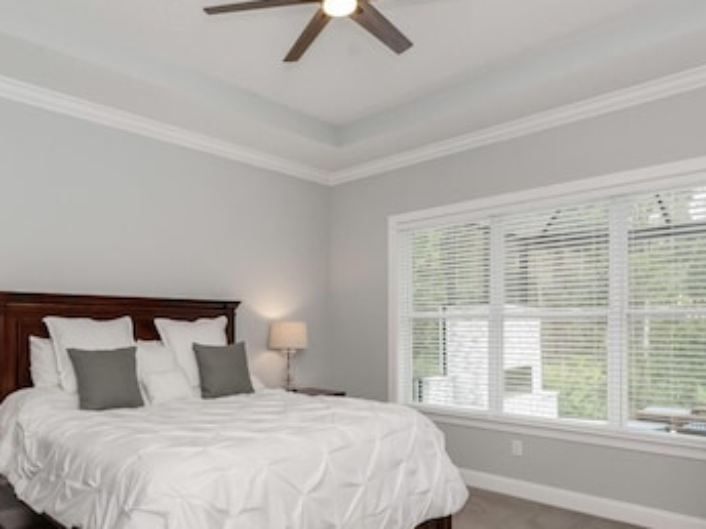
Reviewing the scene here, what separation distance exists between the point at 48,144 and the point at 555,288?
367cm

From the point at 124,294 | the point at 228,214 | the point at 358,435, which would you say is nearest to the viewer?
the point at 358,435

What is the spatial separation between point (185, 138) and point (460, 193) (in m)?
2.23

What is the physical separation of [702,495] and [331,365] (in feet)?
9.70

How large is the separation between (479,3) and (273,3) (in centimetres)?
132

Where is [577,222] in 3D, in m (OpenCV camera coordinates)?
(1.52, -0.26, 4.29)

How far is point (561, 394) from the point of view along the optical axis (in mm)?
4215

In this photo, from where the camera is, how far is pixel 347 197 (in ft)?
18.2

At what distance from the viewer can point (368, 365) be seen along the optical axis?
204 inches

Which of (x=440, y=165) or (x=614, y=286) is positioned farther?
(x=440, y=165)

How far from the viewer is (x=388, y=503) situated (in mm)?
2477

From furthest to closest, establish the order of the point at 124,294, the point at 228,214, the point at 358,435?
the point at 228,214, the point at 124,294, the point at 358,435

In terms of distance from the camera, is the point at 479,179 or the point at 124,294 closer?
the point at 124,294

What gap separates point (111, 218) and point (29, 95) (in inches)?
36.2

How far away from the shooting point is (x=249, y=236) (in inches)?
189

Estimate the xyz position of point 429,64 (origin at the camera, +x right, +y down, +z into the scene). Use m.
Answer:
(0.45, -1.28, 3.94)

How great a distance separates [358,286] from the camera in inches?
211

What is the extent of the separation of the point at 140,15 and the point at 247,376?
7.47 feet

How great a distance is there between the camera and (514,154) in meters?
4.53

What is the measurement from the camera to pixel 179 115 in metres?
3.94

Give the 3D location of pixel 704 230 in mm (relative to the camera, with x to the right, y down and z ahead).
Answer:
(2065, -166, 3835)

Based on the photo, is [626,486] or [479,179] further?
[479,179]

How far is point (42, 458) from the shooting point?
2.28m
